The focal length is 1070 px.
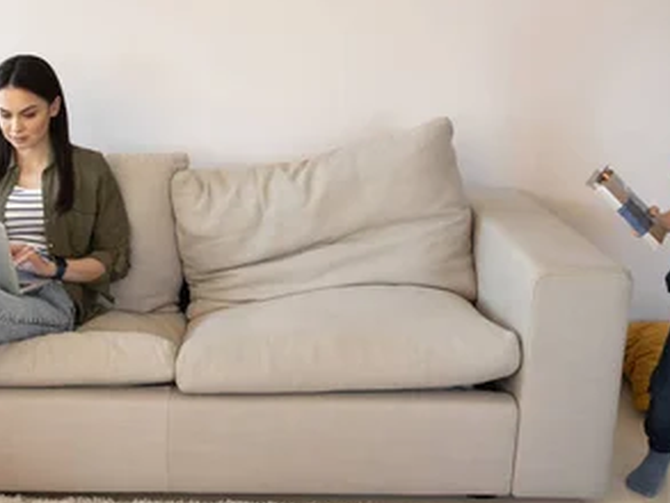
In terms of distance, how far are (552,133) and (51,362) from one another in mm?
1809

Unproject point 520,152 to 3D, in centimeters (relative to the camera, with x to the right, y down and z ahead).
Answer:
(59, -32, 356)

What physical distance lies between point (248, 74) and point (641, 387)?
1.56 m

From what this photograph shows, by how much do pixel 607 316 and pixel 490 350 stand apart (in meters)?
0.28

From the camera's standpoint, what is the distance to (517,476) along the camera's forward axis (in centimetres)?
275

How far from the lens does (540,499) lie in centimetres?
284

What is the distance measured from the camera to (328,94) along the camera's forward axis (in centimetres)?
345

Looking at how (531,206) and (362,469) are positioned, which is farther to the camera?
(531,206)

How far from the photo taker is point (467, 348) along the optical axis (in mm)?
2688

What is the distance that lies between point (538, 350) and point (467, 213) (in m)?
0.60

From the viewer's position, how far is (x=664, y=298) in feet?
12.4

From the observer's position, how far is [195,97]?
341 centimetres

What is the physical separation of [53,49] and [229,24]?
0.57 m

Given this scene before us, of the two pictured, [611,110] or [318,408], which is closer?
[318,408]

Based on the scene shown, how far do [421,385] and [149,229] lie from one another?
926mm

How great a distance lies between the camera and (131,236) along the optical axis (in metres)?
3.06

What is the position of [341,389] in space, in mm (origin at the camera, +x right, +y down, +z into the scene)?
(15, 341, 2675)

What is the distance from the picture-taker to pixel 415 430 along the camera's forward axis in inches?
106

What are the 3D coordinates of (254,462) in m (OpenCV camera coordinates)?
(-0.20, 0.53, 2.67)

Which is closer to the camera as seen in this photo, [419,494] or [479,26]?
[419,494]

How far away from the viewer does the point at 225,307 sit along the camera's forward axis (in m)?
3.06
